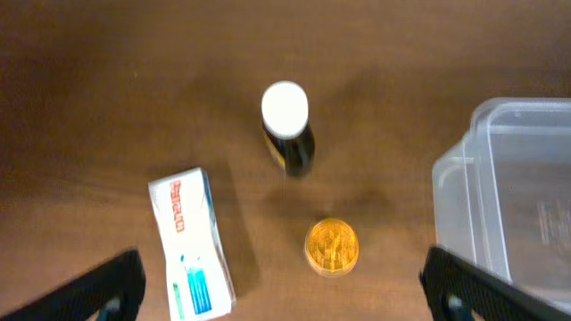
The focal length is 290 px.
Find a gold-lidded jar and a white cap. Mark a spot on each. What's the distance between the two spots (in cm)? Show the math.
Gold-lidded jar: at (332, 243), depth ≈ 21.5 cm
White cap: at (284, 99), depth ≈ 18.7 cm
Offset across the image ≈ 10.7 cm
Depth offset = 21.5 − 18.7 = 2.8 cm
Straight-line distance = √(offset across the image² + depth offset²) = √(10.7² + 2.8²) = 11.1 cm
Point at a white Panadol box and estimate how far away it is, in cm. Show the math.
Location: (199, 282)
Edge pixels: (164, 250), (220, 240)
Size in pixels = √((220 − 164)² + (250 − 240)²) = 57 px
Actual size ≈ 4.6 cm
Depth = focal length × actual size / size in pixels = 290 × 4.6 / 57 = 23.4 cm
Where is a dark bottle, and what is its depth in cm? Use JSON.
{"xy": [288, 133], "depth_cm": 19.3}
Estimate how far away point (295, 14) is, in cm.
34.5
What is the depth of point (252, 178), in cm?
28.7
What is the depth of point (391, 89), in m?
0.31
